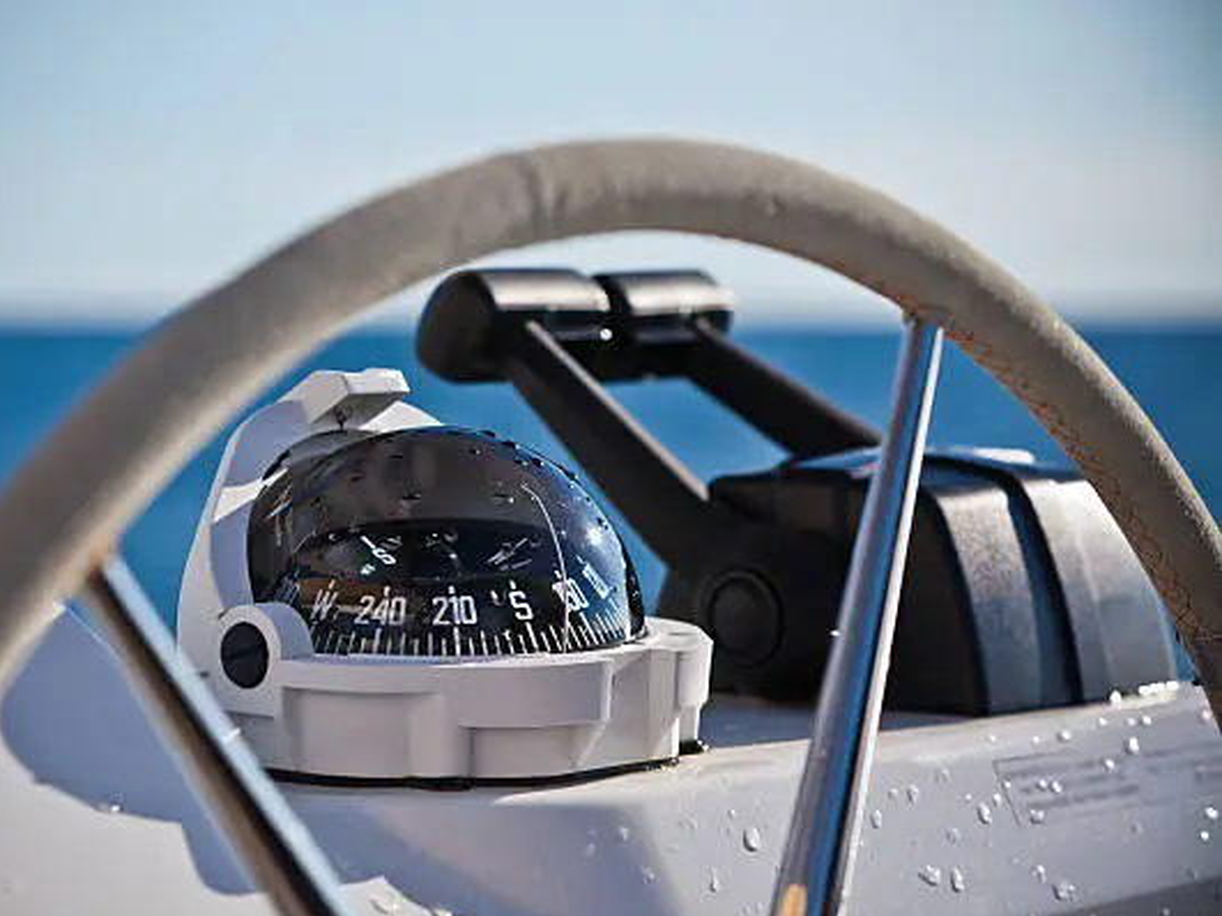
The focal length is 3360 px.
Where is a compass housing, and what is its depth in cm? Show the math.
Location: (431, 617)
Edge pixels: (205, 507), (698, 723)
Apparent span = sqrt((698 - 205)^2 + (723 - 507)^2) = 538 px
Physical span ≈ 16.6 cm
Depth = focal length * physical span / apparent span = 3360 * 16.6 / 538 = 103.7 cm
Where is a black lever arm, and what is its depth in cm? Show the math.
Location: (615, 449)
Edge pixels: (514, 332), (707, 553)
Apparent span = sqrt((707 - 514)^2 + (553 - 332)^2) = 293 px
Physical span ≈ 11.3 cm
Depth = focal length * physical span / apparent span = 3360 * 11.3 / 293 = 129.6 cm
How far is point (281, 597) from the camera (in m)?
1.049
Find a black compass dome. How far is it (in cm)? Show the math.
Location: (443, 551)
Edge pixels: (249, 523), (636, 583)
Apparent span = sqrt((636 - 249)^2 + (583 - 523)^2) = 392 px
Physical span ≈ 12.2 cm
Depth = focal length * physical span / apparent span = 3360 * 12.2 / 392 = 104.6 cm
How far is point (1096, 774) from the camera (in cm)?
116.8
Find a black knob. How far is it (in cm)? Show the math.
Location: (744, 617)
Edge pixels: (726, 574), (762, 661)
Apparent span = sqrt((762 - 726)^2 + (661 - 574)^2) = 94 px
Physical span ≈ 3.5 cm
Depth = focal length * physical span / apparent span = 3360 * 3.5 / 94 = 125.1 cm
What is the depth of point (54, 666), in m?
0.971
